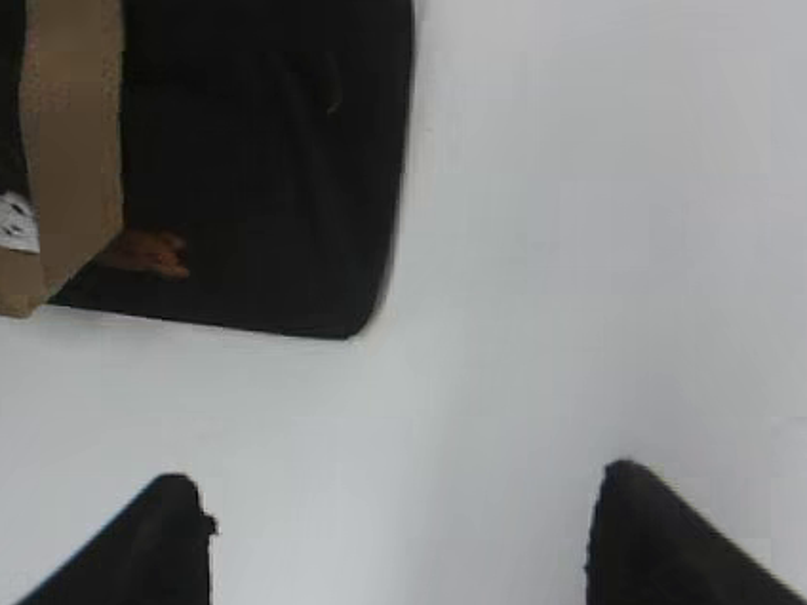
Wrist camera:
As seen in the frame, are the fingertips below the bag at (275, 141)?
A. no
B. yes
B

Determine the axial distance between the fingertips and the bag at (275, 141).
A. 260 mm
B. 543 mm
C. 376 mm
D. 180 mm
D

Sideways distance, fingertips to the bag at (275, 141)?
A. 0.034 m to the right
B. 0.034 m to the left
B

